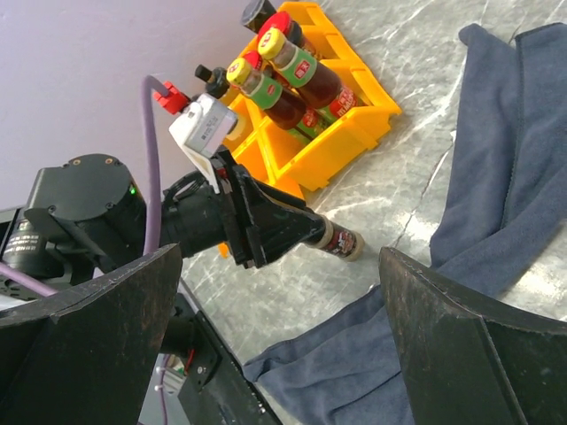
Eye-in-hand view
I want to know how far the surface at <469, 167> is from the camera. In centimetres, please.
Close to 36.6 centimetres.
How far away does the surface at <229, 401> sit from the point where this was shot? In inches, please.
19.8 inches.
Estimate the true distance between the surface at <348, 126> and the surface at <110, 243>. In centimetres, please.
30.3 centimetres
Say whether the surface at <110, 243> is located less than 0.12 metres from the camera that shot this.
No.
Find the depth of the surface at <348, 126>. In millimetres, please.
Around 434 millimetres.
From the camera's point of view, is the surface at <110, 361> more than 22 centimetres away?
No.
